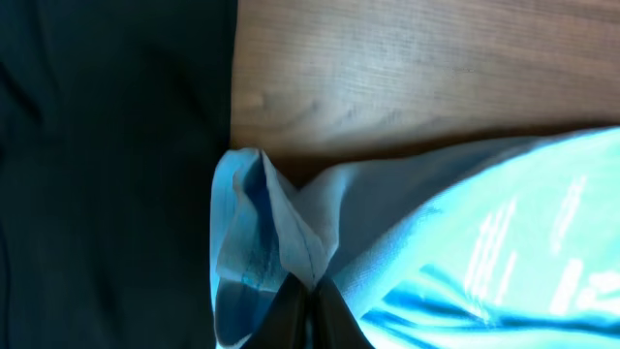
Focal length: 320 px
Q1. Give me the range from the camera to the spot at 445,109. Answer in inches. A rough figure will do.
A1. 9 inches

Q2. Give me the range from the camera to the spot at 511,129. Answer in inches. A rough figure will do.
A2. 10 inches

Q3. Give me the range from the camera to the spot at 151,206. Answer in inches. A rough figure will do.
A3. 9 inches

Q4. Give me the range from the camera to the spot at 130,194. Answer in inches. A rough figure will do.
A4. 9 inches

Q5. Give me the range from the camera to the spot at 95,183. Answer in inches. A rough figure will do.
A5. 8 inches

